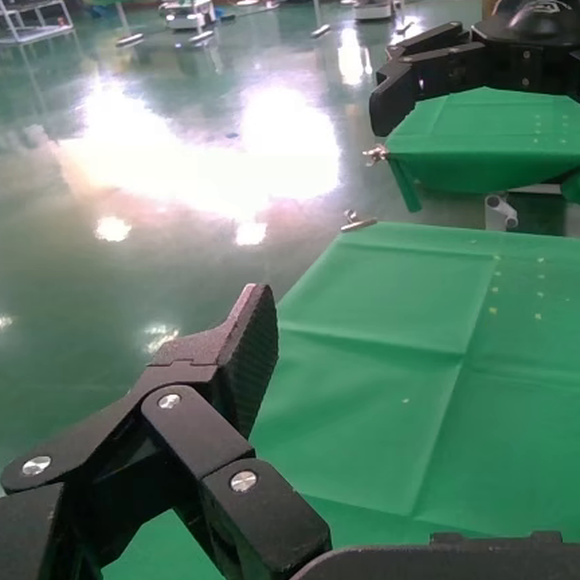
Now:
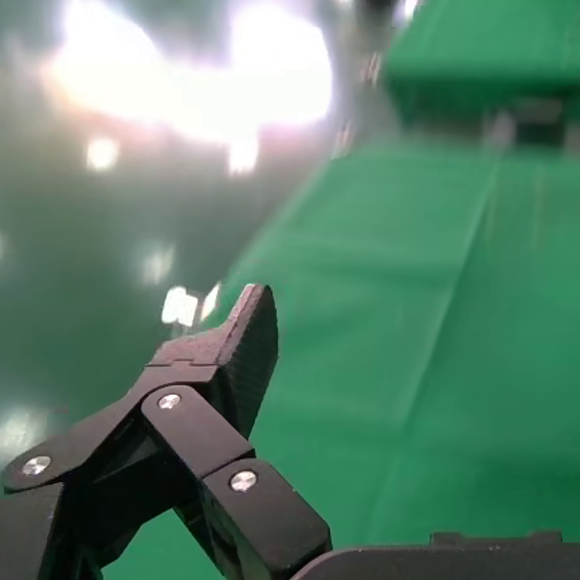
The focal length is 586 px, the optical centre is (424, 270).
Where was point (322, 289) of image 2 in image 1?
[328, 367]
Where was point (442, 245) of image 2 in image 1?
[447, 322]
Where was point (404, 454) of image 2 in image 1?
hidden
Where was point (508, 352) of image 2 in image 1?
[515, 432]
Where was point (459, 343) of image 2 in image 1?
[465, 423]
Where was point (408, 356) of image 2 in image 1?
[414, 437]
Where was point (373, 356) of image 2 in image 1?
[379, 437]
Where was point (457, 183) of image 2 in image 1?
[461, 260]
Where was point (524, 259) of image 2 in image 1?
[529, 336]
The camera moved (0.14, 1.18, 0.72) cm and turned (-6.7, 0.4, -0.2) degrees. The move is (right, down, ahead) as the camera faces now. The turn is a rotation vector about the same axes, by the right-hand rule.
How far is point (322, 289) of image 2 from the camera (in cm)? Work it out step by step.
Same point in image 1: (328, 367)
Lens distortion: small
Corrected for the turn = (328, 367) rotated by (6.7, -0.4, 0.2) degrees = (325, 297)
Parallax in y = 297 - 289 = 8 px, too small to triangulate
Depth by eye ≈ 75.8 cm
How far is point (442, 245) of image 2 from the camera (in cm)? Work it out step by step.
Same point in image 1: (447, 322)
Lens distortion: small
Corrected for the turn = (447, 322) rotated by (6.7, -0.4, 0.2) degrees = (443, 253)
Parallax in y = 253 - 245 = 8 px, too small to triangulate
Depth by eye ≈ 82.5 cm
